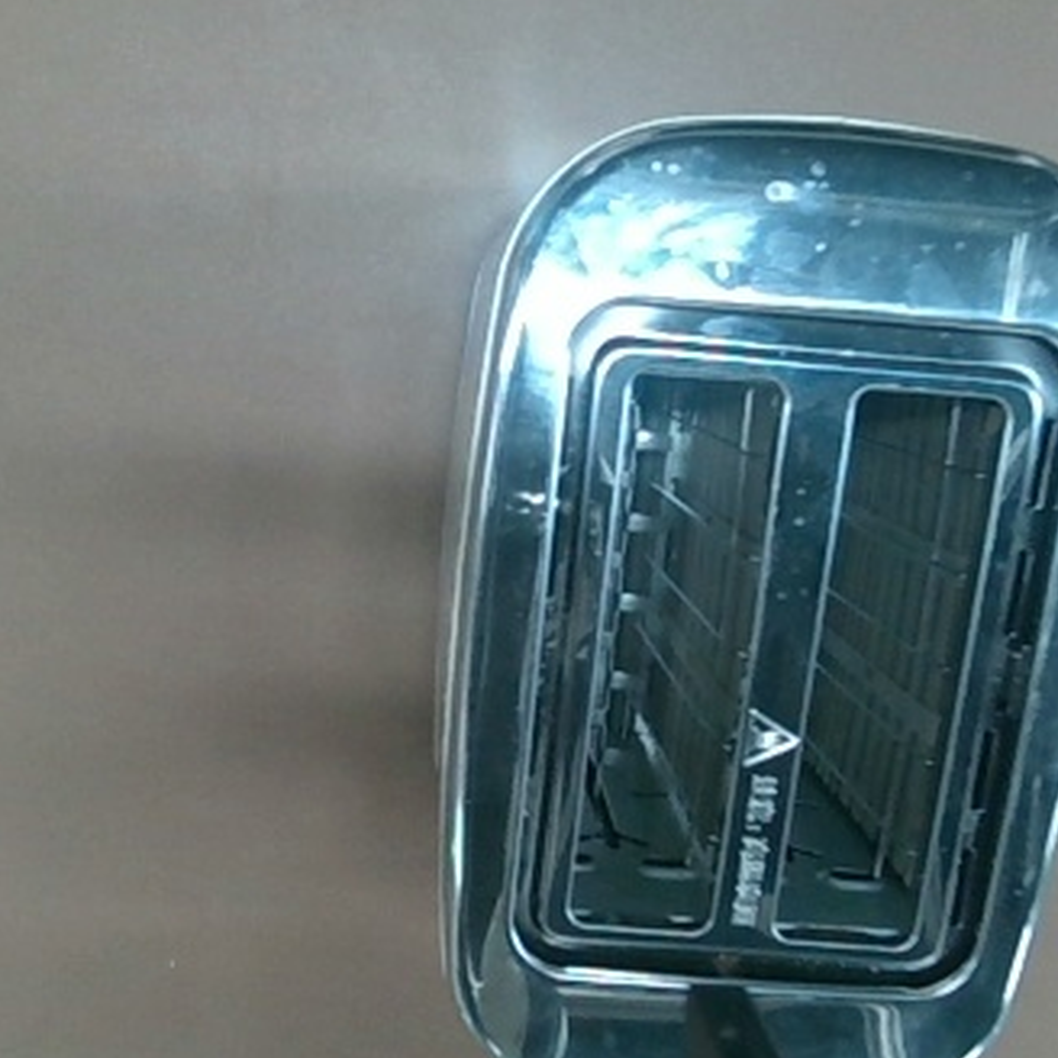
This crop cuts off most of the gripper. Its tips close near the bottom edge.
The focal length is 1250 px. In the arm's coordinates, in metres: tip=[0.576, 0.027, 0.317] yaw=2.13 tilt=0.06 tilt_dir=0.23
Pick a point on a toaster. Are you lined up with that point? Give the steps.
Toaster: at (795, 656)
Where the gripper would land: (392, 568)
Error right in the picture ≈ 0.103 m
Error up in the picture ≈ 0.011 m, ignoring height (the point only appears below the landing spot because of the viewpoint)
Picture right, in the arm's axes = (cos(yaw), sin(yaw)) = (cos(2.13), sin(2.13)) = (-0.531, 0.848)
Picture up, in the arm's axes = (-sin(yaw), cos(yaw)) = (-0.848, -0.531)
Move = error right × picture right + error up × picture up = 0.103 × (-0.531, 0.848) + 0.011 × (-0.848, -0.531) = (-0.064, 0.082) m
New position = tip + move = (0.576, 0.027) + (-0.064, 0.082) = (0.512, 0.109) m
Length of the move = √((-0.064)² + 0.082²) = 0.104 m
Lined up (within 0.02 m)? 0.104 ≥ 0.02, so no
